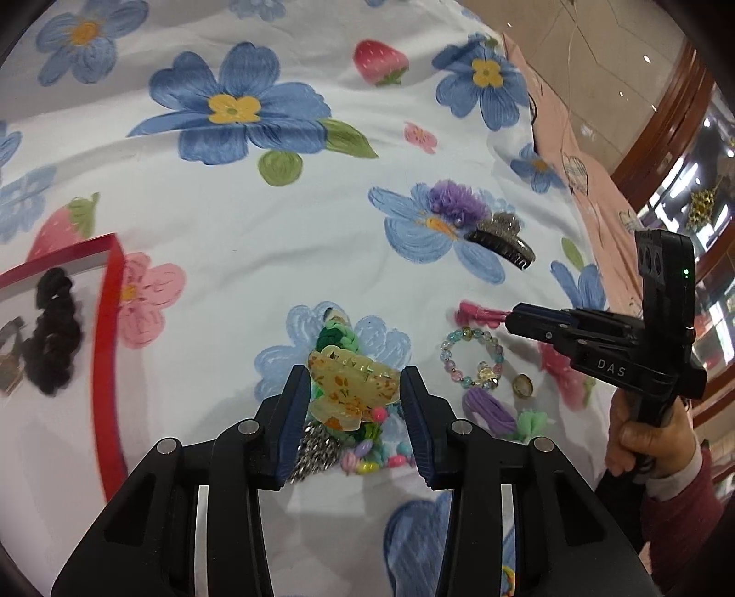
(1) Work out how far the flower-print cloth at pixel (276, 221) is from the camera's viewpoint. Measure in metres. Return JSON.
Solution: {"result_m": 0.229}
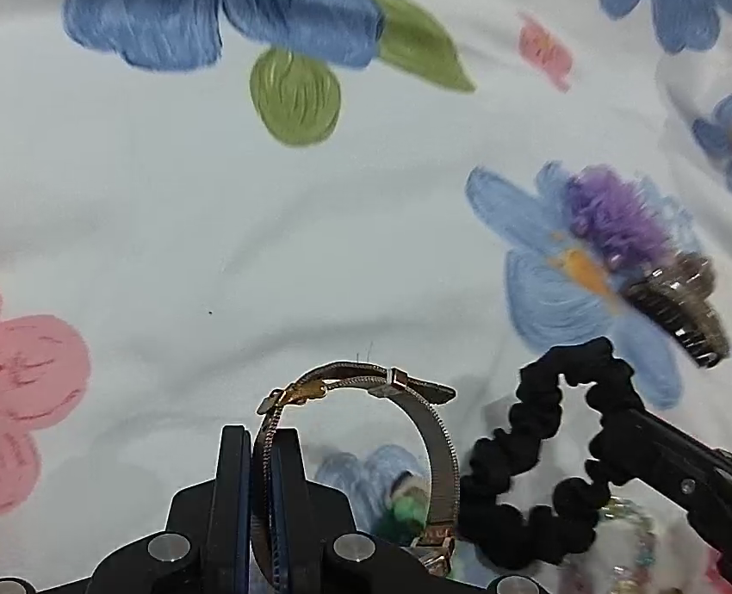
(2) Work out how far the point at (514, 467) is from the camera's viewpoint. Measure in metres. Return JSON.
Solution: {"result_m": 0.184}
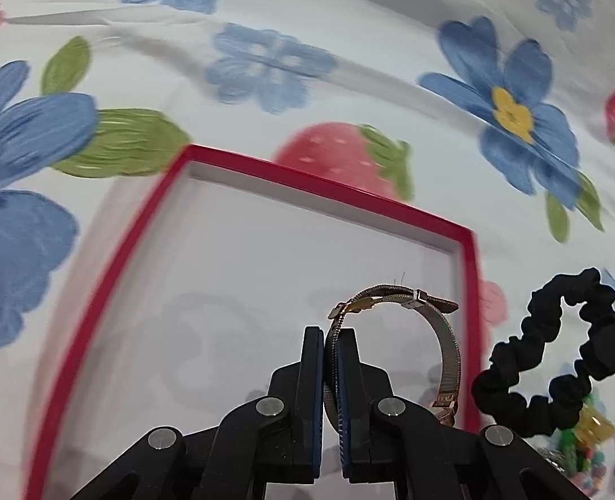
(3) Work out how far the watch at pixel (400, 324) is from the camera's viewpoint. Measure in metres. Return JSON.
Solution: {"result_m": 0.212}
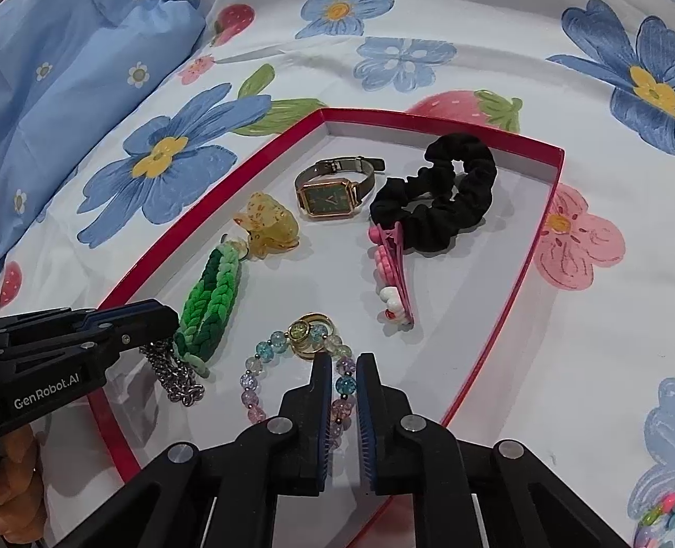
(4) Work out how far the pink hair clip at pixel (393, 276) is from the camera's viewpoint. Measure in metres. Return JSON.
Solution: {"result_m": 0.150}
